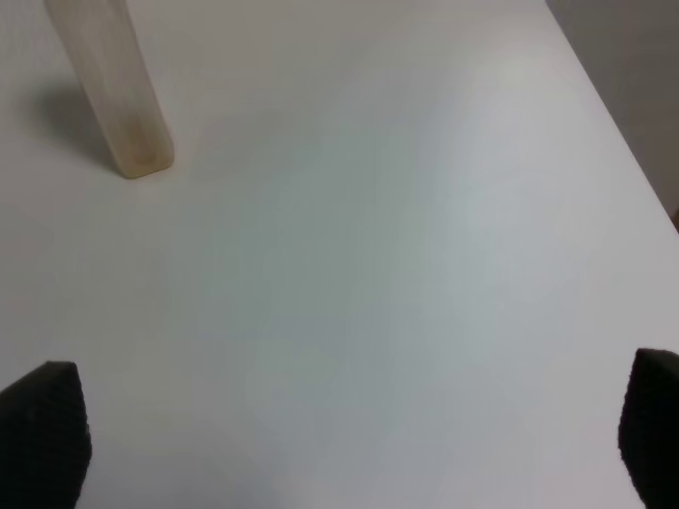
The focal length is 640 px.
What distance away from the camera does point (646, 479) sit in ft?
0.375

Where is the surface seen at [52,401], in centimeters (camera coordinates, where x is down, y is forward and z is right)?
(2.3, 10.5, -4.6)

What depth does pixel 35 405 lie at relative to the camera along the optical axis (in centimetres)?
9.9

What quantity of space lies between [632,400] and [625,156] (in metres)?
0.323

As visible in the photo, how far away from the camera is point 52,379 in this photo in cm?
10.7

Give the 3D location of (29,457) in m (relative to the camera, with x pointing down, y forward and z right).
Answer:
(0.030, 0.098, -0.047)

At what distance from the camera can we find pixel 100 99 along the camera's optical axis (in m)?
0.337

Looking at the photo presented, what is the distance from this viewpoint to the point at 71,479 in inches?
4.43

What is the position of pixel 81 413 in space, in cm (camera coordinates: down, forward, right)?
(2.8, 11.7, -4.7)

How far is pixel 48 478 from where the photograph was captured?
104 millimetres

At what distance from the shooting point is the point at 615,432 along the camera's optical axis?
0.294 metres

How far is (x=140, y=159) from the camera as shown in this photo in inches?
14.79

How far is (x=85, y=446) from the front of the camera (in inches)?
4.69
